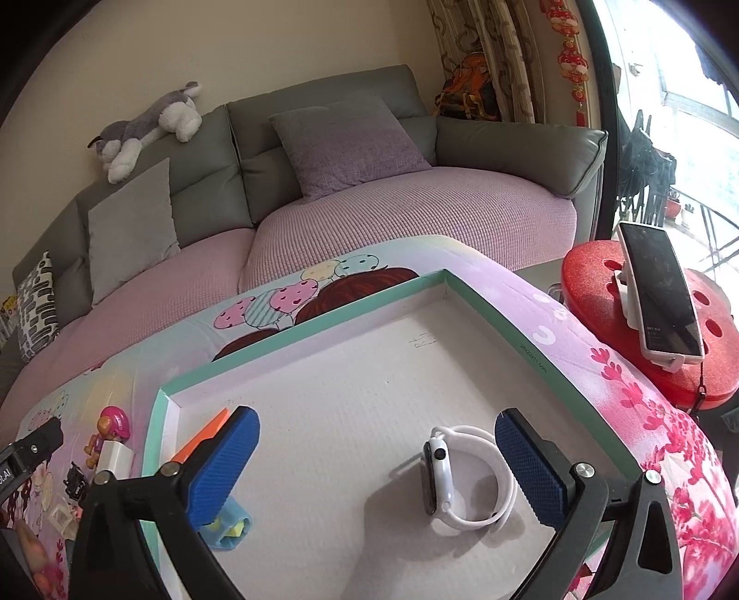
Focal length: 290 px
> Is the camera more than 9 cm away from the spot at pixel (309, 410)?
yes
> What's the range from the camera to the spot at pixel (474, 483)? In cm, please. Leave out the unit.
13.5
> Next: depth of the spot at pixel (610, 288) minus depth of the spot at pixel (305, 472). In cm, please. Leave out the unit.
7.5
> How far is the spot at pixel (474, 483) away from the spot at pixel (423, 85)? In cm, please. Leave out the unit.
150.9
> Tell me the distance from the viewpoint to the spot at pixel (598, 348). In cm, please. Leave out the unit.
17.8
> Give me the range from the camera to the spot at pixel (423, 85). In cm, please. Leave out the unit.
97.7
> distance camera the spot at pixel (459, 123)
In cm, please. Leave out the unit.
85.8
